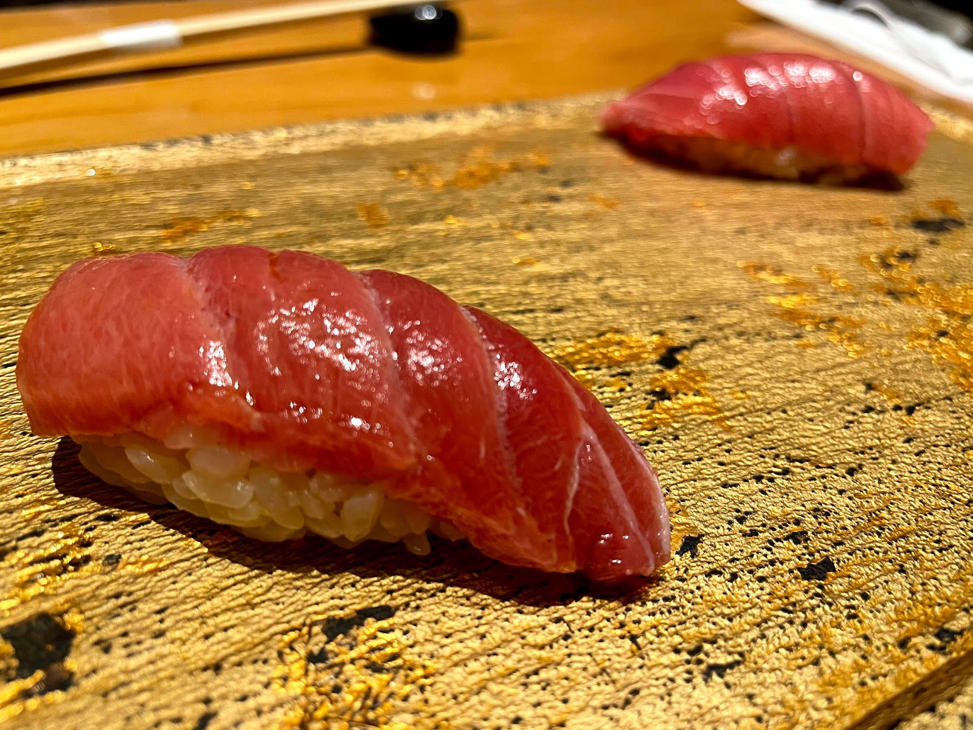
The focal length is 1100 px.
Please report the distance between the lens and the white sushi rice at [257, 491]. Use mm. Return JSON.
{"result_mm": 116}
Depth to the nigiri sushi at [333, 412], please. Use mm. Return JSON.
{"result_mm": 112}
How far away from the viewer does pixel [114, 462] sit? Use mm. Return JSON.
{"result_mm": 121}
